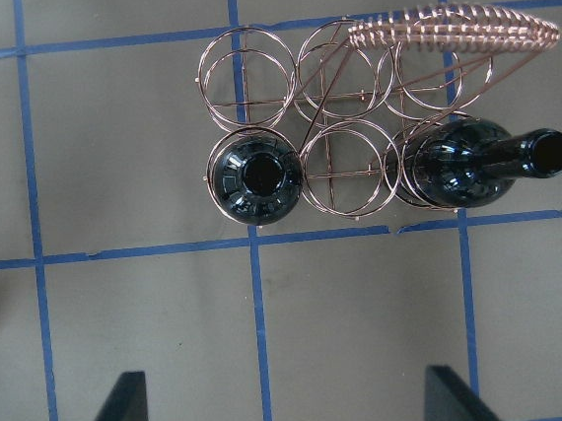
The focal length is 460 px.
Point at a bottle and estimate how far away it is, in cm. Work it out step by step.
Position in the image: (461, 165)
Edge pixels: (482, 119), (482, 204)
Apparent size = 204 - 119 = 85 px
Actual size ≈ 6.5 cm
Depth = focal length · actual size / apparent size = 460 · 6.5 / 85 = 35.2 cm
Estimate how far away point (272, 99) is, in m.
0.514
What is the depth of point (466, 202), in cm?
35.9
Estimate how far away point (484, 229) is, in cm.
51.7
